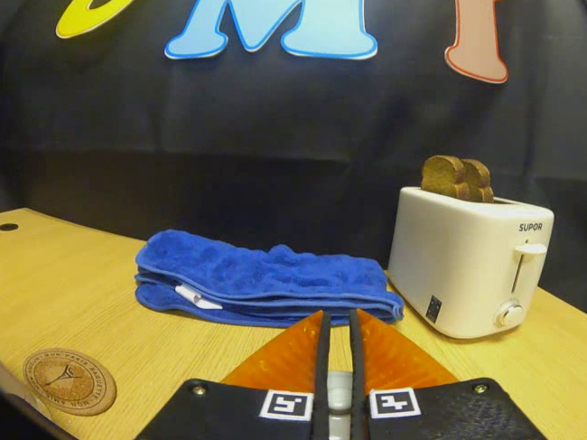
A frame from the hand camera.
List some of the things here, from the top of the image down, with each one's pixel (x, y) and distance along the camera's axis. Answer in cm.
1. brown bread slice: [442, 174]; 33.9 cm
2. brown bread slice: [477, 176]; 32.0 cm
3. white toaster: [471, 269]; 23.6 cm
4. blue towel: [280, 286]; 29.2 cm

